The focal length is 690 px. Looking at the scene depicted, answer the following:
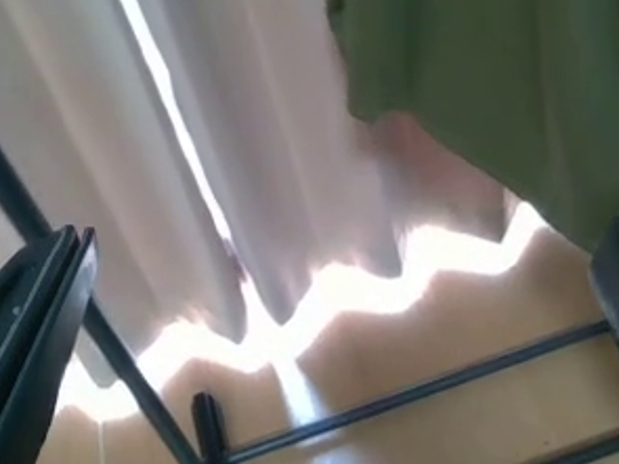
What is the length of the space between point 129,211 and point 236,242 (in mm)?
129

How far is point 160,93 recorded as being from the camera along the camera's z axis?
661 mm

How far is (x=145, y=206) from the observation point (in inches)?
29.09

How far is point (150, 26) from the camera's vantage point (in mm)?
611

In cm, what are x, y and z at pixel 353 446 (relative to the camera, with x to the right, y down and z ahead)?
(5.5, 26.7, 83.9)

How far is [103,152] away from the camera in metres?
0.69

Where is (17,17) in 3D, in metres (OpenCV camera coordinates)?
(-0.251, -0.184, 0.590)

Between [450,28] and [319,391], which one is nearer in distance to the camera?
[450,28]

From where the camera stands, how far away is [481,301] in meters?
0.95

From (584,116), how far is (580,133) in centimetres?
1.7

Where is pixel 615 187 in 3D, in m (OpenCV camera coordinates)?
(0.229, -0.033, 0.517)

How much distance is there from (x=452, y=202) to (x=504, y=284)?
161 mm

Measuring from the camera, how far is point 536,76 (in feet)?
1.70

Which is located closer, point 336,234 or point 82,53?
point 82,53

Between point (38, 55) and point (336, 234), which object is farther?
point (336, 234)

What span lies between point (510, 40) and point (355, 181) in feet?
1.05

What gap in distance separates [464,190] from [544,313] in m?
0.21

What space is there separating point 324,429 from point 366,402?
66 millimetres

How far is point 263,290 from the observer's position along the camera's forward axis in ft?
2.81

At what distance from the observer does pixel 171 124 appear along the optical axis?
2.233ft

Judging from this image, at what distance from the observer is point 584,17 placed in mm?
443
